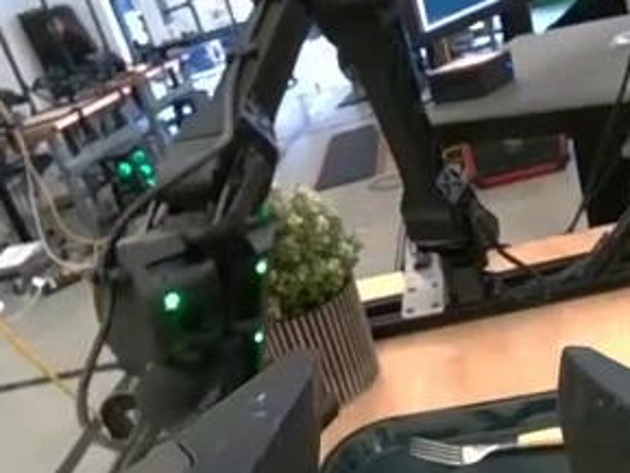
> What distance separates pixel column 389, row 395 from the camera? Roughly is fine.
75 cm
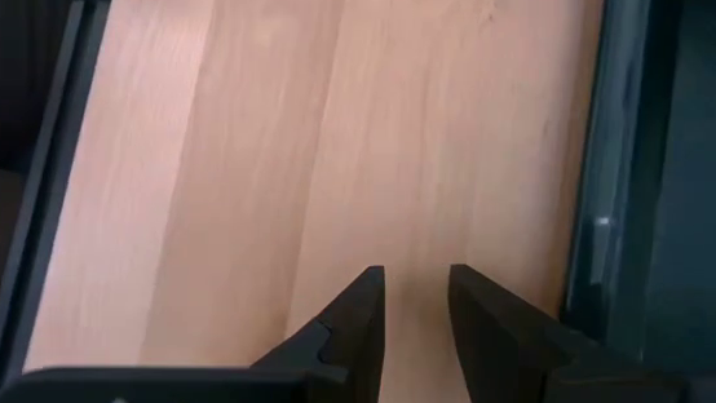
> What distance separates pixel column 557, row 350 from the camera? Roughly is fine.
6 cm
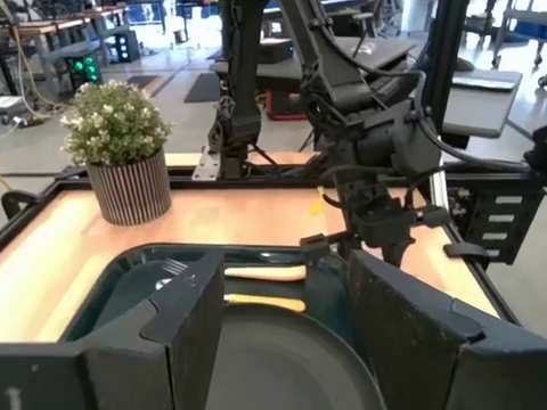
> What distance separates pixel column 21, row 68 from the camera? Roughly is fine.
451 cm
